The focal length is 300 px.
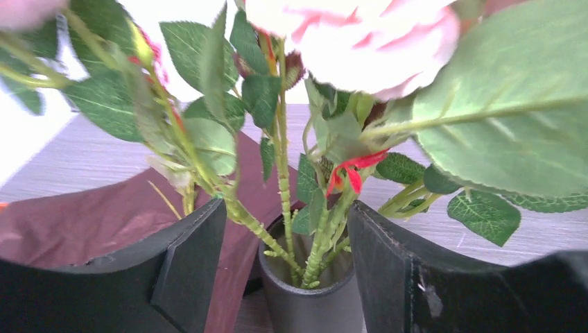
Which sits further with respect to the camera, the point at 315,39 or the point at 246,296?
the point at 246,296

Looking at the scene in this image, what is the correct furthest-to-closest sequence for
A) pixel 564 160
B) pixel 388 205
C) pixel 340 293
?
pixel 340 293
pixel 388 205
pixel 564 160

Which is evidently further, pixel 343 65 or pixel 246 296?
pixel 246 296

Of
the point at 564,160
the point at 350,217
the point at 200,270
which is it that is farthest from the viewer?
the point at 350,217

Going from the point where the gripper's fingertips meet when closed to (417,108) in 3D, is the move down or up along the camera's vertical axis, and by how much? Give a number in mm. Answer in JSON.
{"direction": "up", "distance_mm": 34}

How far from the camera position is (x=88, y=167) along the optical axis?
2.024 ft

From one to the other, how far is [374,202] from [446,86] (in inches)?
16.79

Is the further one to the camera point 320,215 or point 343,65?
point 320,215

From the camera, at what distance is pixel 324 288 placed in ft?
0.624

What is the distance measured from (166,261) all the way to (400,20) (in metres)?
0.084

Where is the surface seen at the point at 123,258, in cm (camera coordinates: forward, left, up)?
(7.5, 4.2, -2.2)

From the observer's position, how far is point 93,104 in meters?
0.115

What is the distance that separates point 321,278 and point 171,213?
38.2 centimetres

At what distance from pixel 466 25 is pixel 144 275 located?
0.095 m

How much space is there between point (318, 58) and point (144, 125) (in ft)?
0.256

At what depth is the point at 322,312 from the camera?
0.205m

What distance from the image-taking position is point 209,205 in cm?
13.2

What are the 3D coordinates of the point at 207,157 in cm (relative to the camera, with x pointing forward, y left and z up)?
(14.8, 4.1, 0.6)

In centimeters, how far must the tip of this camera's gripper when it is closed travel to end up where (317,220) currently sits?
2.2

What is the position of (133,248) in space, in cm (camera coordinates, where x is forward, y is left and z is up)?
(8.7, 4.6, -2.3)

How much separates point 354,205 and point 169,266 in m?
0.083

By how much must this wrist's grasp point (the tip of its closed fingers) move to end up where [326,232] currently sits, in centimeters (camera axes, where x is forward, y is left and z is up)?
(1.7, -2.3, -1.6)

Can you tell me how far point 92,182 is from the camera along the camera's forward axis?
58.5 centimetres

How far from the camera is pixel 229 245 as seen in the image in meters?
0.449

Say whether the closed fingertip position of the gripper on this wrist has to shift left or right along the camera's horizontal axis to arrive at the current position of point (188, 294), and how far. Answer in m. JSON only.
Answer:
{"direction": "left", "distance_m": 0.030}

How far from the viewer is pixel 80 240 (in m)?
0.465

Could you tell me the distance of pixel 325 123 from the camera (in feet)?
0.349
